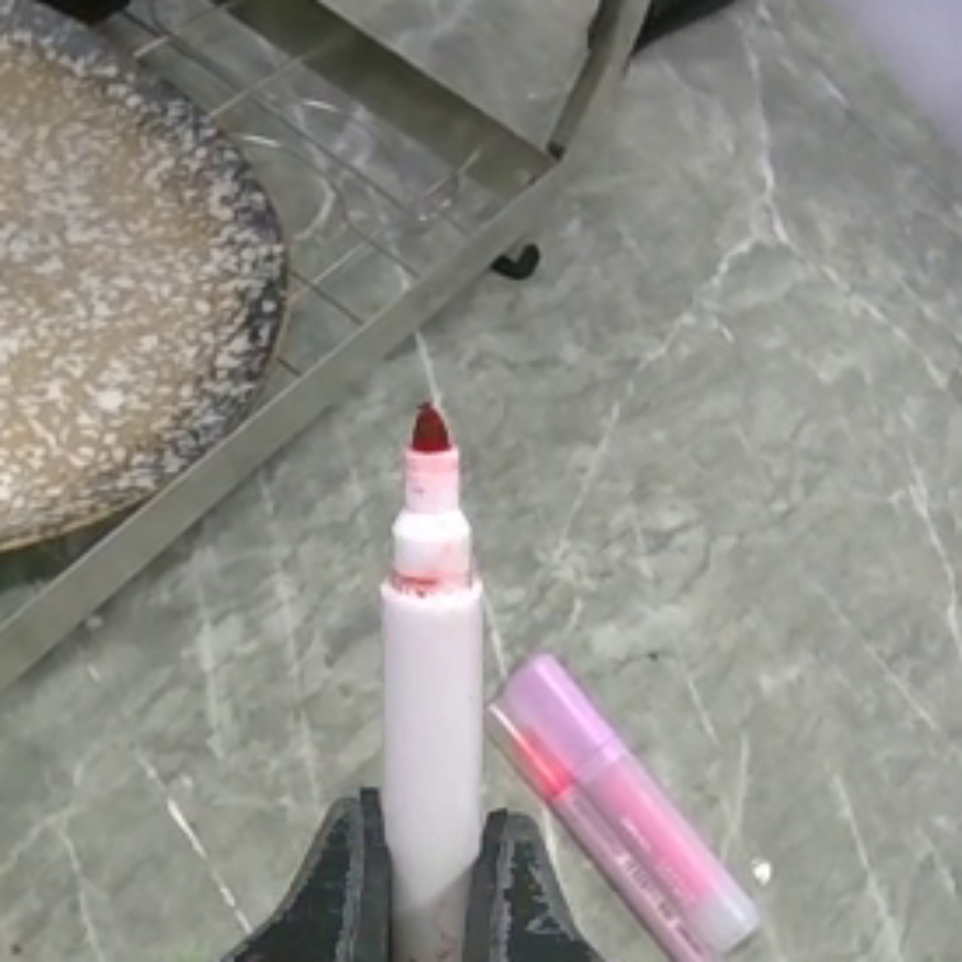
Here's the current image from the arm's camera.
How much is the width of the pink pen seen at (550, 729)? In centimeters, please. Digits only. 3.2
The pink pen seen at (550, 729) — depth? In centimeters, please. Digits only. 46.6
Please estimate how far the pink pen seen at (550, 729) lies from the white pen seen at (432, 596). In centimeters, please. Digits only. 35.1
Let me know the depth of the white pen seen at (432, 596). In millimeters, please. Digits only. 117
